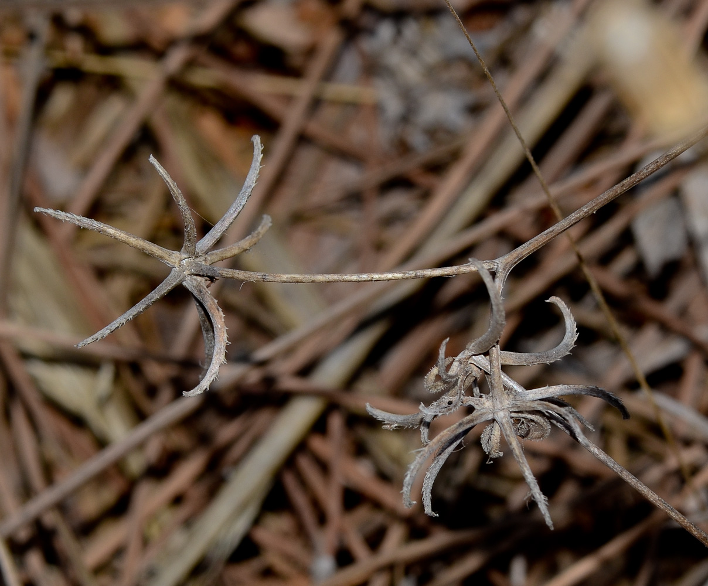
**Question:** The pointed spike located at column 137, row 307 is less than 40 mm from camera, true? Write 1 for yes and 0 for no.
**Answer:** 0

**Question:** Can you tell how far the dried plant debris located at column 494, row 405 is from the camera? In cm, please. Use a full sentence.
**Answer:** The dried plant debris located at column 494, row 405 is at a depth of 7.5 cm.

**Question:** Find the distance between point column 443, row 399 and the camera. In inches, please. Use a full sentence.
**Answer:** The depth of point column 443, row 399 is 3.0 in.

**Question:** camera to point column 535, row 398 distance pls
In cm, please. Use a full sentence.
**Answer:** Point column 535, row 398 lies at roughly 7.5 cm from the camera.

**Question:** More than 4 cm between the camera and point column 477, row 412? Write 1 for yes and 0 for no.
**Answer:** 1

